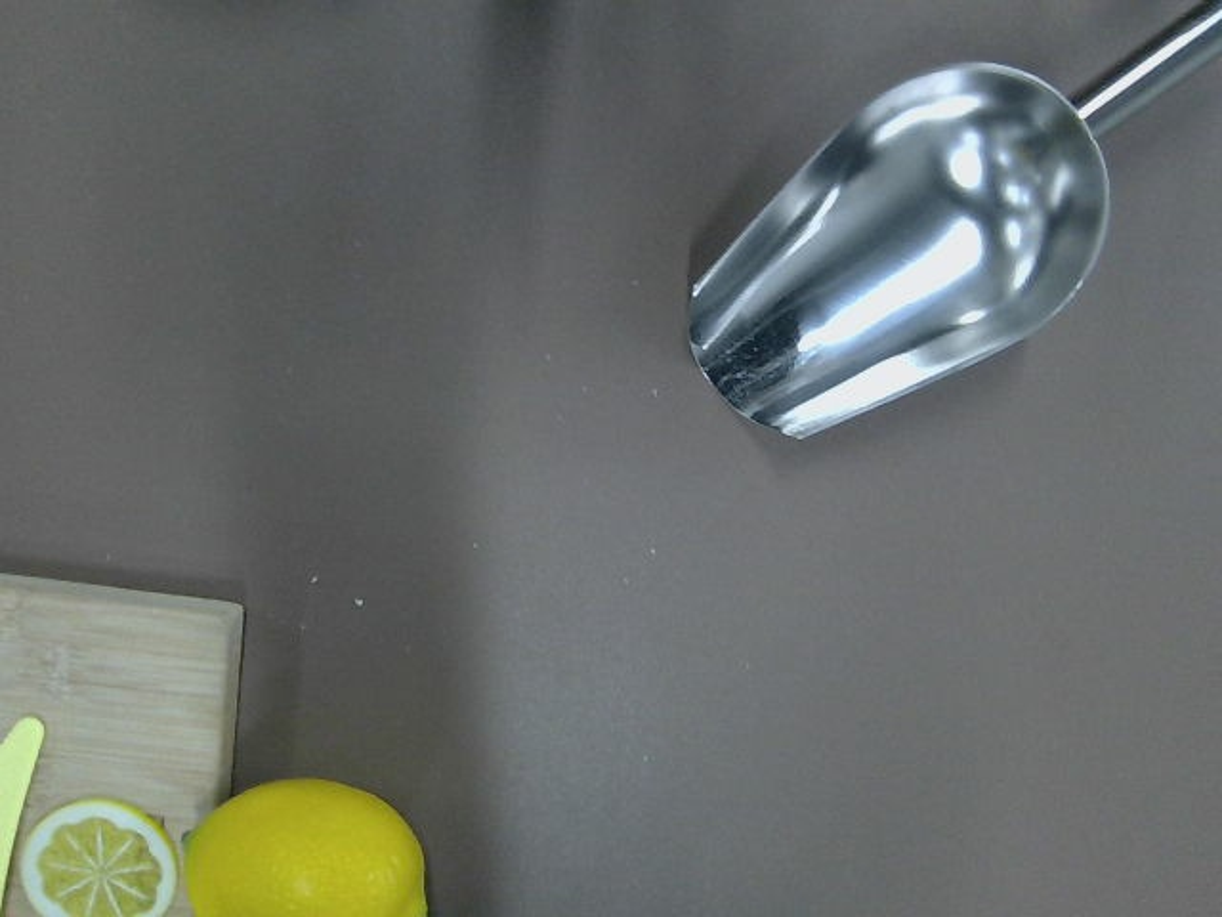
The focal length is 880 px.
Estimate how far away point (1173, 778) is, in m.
0.369
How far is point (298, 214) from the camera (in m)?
0.331
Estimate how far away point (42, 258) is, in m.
0.331
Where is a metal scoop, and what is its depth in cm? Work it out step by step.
Position in the image: (898, 237)
Opposite edges: (907, 80), (1033, 331)
Size in the image = √((1033 - 907)² + (331 - 80)²) = 281 px
Real size ≈ 9.7 cm
Depth = focal length · real size / size in the image = 880 · 9.7 / 281 = 30.4 cm
